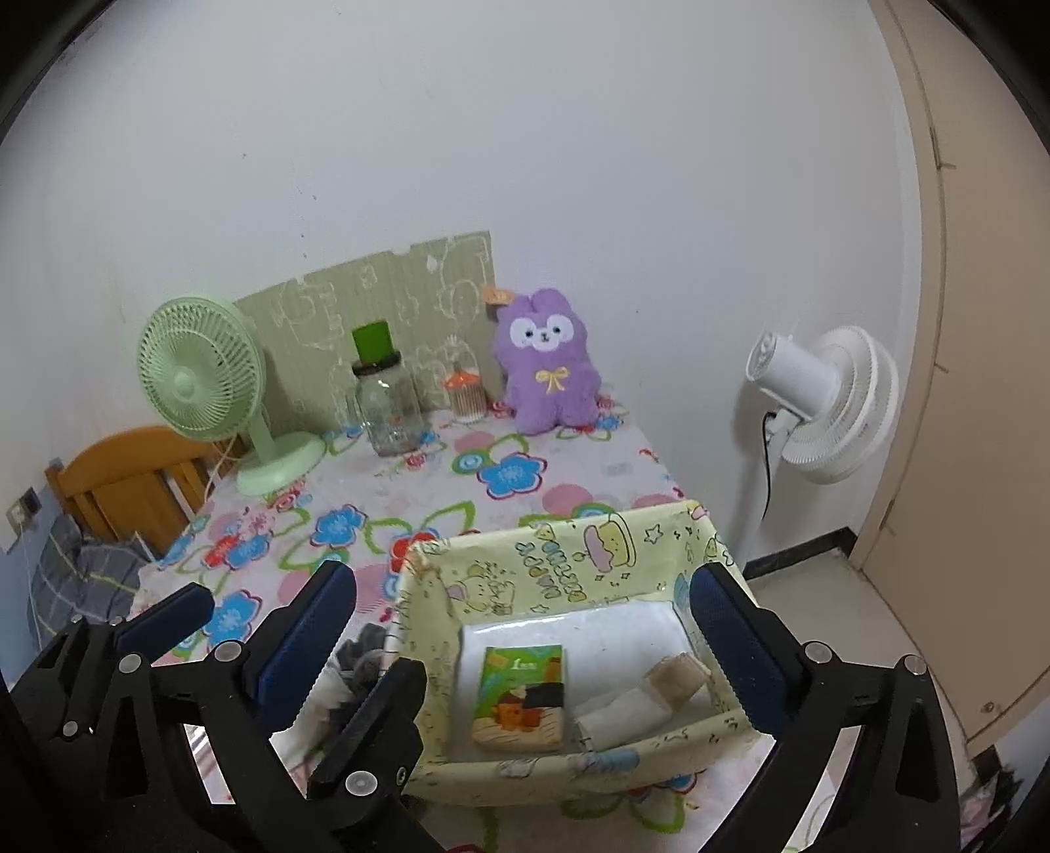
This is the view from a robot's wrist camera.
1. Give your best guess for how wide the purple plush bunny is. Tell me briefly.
Around 4.7 inches, I'd say.
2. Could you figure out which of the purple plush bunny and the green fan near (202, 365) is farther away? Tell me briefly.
The purple plush bunny is the more distant one.
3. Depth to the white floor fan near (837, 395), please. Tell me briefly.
20.0 inches from the camera.
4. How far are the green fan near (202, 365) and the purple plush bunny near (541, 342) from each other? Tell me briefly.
Close to 18.1 inches.
